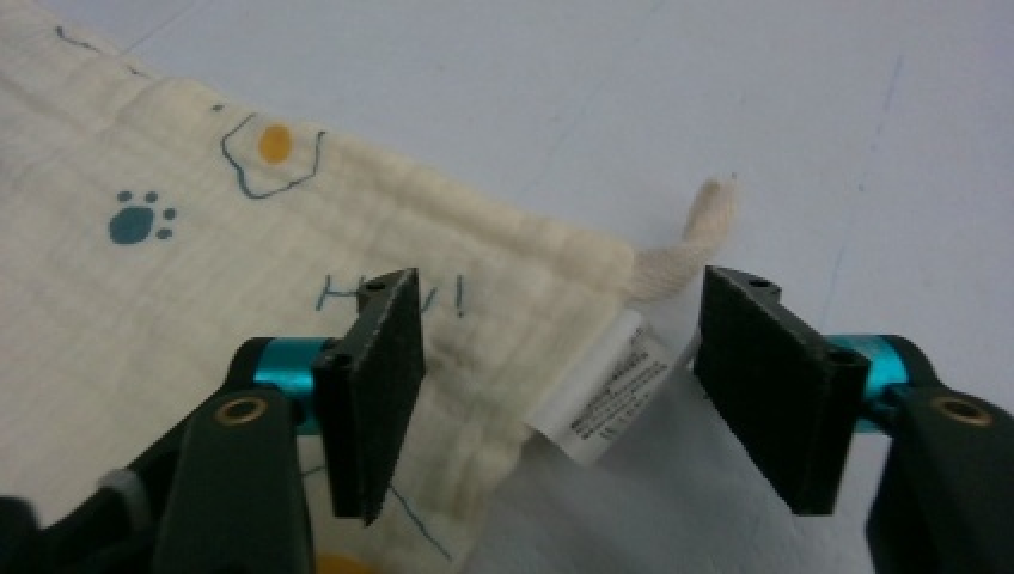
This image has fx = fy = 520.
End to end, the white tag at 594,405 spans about 2.8 cm.
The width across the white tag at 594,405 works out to 1.5 cm.
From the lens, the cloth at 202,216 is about 12.7 cm away.
